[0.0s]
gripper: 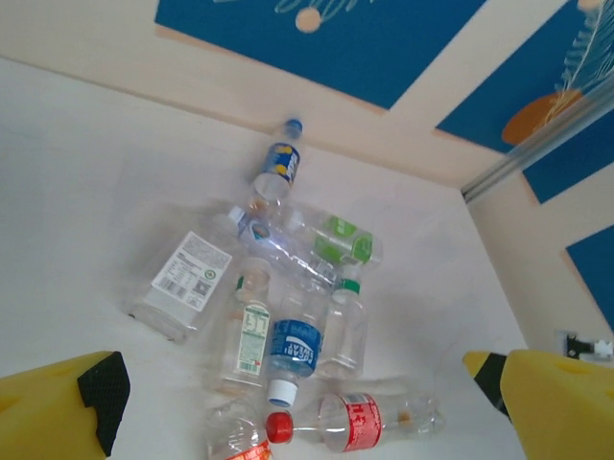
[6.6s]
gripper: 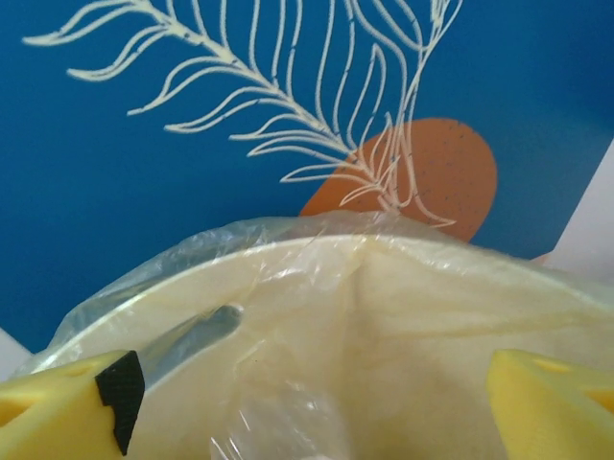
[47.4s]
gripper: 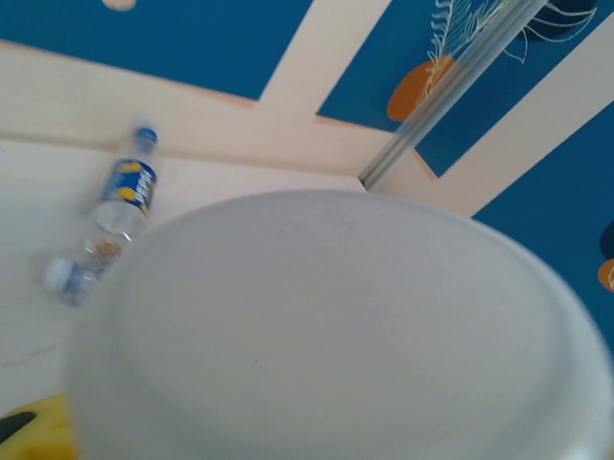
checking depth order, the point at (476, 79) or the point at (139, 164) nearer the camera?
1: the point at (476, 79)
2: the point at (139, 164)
2

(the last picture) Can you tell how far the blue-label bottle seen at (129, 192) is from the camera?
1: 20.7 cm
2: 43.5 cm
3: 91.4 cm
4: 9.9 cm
2

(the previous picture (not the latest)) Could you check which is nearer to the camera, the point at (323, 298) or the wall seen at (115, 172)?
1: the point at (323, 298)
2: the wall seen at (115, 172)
2

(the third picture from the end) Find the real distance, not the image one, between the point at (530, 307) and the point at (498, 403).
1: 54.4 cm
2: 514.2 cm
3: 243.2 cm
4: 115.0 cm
1

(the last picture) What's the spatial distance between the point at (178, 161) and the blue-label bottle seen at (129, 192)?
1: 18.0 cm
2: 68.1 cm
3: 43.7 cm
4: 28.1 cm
1

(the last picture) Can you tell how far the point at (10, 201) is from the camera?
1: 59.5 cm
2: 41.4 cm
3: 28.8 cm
2

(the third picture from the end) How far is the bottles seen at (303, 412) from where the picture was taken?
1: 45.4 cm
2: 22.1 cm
1

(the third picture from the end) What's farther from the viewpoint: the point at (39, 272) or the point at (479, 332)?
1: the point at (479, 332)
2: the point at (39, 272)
1

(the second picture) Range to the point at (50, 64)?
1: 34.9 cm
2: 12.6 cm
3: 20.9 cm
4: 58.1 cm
2

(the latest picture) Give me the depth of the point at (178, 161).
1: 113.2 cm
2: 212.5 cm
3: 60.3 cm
3

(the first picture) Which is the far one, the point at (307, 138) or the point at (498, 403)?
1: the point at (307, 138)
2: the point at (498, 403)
1

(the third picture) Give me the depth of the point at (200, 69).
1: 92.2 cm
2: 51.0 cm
2

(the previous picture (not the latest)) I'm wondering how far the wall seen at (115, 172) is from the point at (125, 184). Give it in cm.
0.7 cm

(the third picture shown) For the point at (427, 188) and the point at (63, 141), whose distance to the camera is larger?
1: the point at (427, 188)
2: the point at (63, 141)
1

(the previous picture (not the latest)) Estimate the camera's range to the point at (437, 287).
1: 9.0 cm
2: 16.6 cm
2

